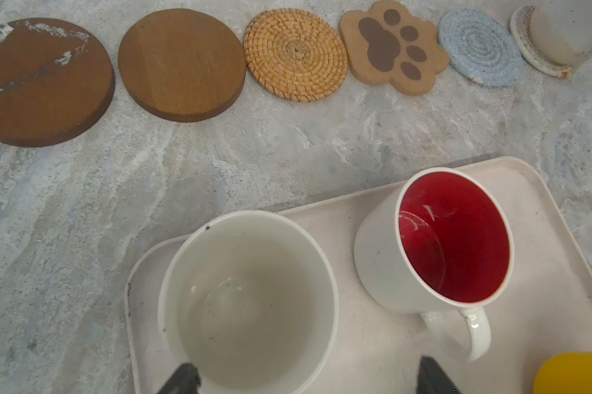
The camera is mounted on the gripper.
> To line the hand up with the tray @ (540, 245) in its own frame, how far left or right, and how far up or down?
22.8 centimeters right, 11.8 centimeters down.
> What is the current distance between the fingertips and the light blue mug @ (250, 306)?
Around 17.4 centimeters.
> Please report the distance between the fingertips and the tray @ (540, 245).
Around 33.2 centimeters.
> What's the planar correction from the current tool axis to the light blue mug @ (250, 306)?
3.5 centimeters left, 10.8 centimeters down.
